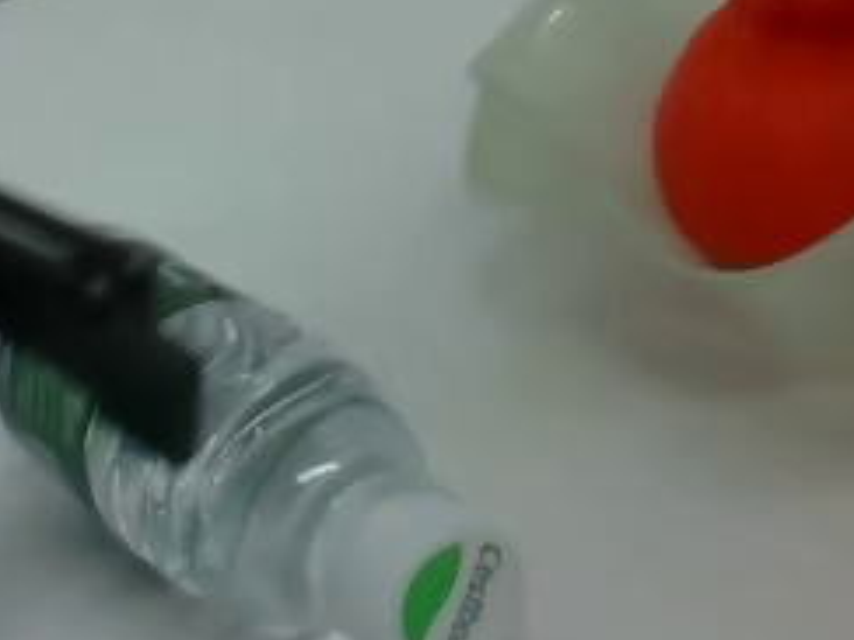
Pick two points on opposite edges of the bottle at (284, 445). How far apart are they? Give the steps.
Real span ≈ 5.8 cm
Endpoints: (179, 587), (349, 360)
Span in pixels = sqrt((349 - 179)^2 + (587 - 360)^2) = 284 px
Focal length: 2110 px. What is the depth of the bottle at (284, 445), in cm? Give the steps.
Depth = focal length * real span / span in pixels = 2110 * 5.8 / 284 = 43.1 cm
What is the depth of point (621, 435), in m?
0.468
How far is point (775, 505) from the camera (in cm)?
42.9
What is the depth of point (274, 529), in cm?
40.3
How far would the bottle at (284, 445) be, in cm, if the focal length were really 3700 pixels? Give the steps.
Depth = focal length * real span / span in pixels = 3700 * 5.8 / 284 = 75.6 cm
